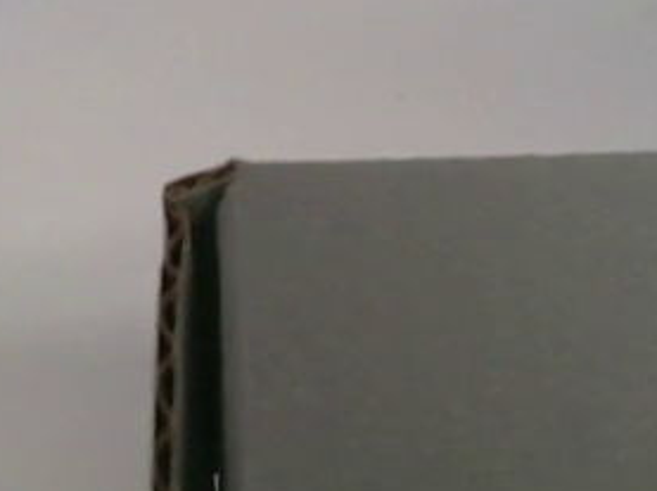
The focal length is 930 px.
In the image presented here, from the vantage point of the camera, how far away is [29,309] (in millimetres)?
245

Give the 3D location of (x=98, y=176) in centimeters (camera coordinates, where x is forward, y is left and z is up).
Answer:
(28.5, 7.2, 2.2)

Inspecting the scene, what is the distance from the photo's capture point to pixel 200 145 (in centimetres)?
30.0

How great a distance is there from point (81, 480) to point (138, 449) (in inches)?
0.62

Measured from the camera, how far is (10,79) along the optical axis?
12.30 inches

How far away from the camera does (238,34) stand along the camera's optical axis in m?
0.35

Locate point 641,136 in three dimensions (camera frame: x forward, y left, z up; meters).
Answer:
(0.332, -0.105, 0.037)

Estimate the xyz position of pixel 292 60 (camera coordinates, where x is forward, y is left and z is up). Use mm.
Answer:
(339, 14, 67)

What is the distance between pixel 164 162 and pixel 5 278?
0.07 meters

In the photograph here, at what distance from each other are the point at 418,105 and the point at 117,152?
0.349 feet

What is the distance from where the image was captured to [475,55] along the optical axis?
355 mm

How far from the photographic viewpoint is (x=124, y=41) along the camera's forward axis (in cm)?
33.6

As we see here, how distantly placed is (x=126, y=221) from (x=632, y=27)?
0.22 m

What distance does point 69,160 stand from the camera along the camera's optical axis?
28.8 cm

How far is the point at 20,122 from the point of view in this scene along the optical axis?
0.978 feet

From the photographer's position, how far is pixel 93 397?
0.23 meters

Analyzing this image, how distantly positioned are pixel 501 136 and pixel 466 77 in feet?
0.11
